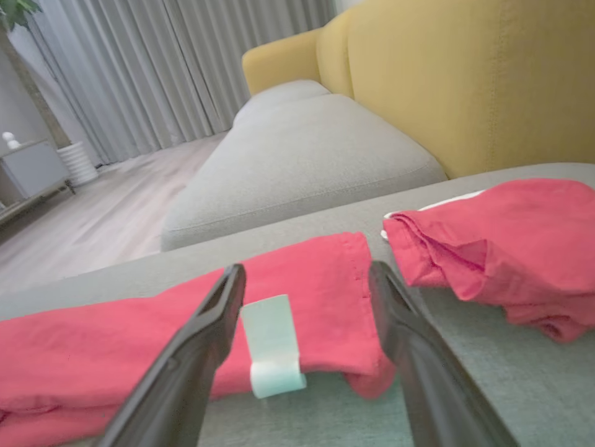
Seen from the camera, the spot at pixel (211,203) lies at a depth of 0.6 metres.
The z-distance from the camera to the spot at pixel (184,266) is 0.3 metres.
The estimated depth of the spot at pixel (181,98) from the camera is 3.4 metres.
